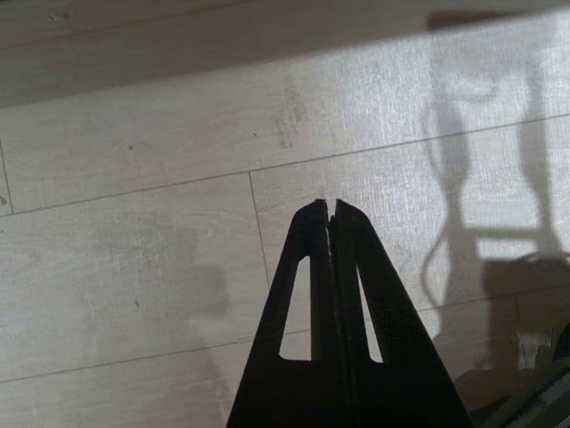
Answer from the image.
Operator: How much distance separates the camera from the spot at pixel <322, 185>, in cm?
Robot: 57.4
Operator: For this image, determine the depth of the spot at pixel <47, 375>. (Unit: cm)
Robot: 57.6
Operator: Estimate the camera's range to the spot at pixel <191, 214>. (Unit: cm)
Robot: 57.6
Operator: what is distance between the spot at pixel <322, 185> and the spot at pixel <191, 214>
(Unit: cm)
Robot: 15.9
